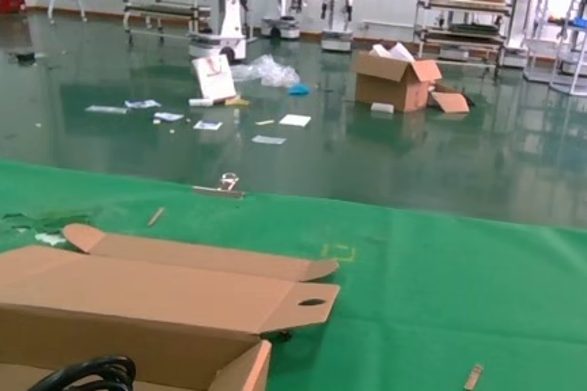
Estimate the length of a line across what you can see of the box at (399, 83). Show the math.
Physical size ≈ 59.5 cm
Opposite edges: (356, 78), (430, 87)
Apparent size = √((430 - 356)² + (87 - 78)²) = 75 px
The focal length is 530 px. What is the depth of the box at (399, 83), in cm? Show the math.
Distance = focal length × physical size / apparent size = 530 × 59.5 / 75 = 420.5 cm
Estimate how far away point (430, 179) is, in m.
3.04
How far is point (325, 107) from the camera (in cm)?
411.0
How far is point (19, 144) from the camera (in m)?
2.87
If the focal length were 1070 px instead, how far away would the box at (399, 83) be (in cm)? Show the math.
Distance = focal length × physical size / apparent size = 1070 × 59.5 / 75 = 848.9 cm
